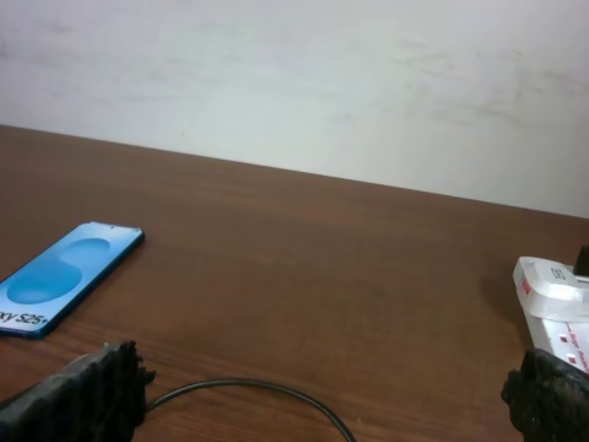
(1) Sideways distance, fingertips to the phone seen at (x=25, y=306) in cm?
Solution: Left: 25.1 cm.
(2) What advance is still needed to bring the fingertips level with the phone seen at (x=25, y=306) in cm?
Solution: Around 18.9 cm.
